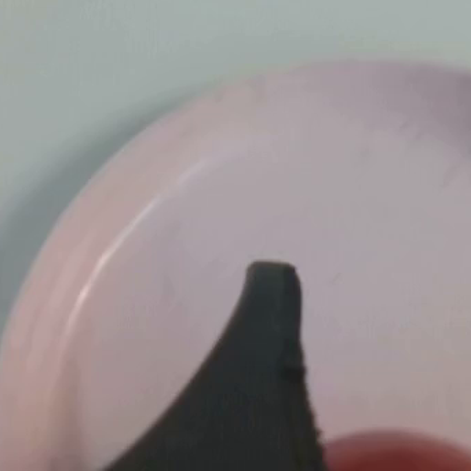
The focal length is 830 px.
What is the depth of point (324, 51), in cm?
28.2
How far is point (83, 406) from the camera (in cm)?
22.9
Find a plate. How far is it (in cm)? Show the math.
Pixel: (424, 225)
Edges: (333, 62), (333, 438)
Apparent size = 438 - 62 = 376 px
Real size ~ 11.2 cm
Depth = focal length * real size / apparent size = 830 * 11.2 / 376 = 24.7 cm
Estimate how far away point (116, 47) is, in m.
0.29
